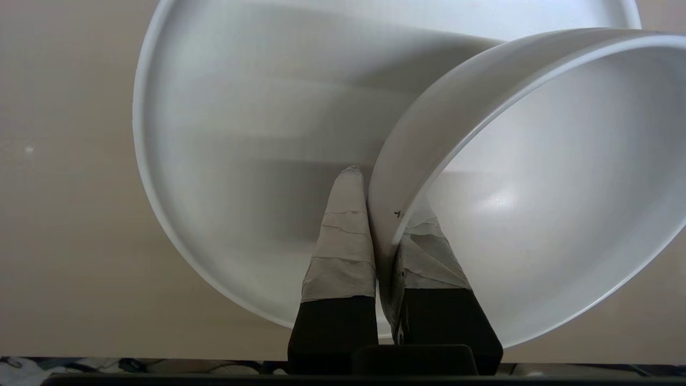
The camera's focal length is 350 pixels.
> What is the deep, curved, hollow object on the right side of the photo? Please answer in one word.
Bowl
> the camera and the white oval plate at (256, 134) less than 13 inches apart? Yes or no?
Yes.
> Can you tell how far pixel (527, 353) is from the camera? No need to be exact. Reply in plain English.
Somewhere near 12 inches.
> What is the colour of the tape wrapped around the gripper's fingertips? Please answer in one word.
White
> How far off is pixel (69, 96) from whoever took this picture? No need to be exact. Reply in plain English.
The depth is 6 inches.
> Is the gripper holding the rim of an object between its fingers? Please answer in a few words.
Yes, it is.
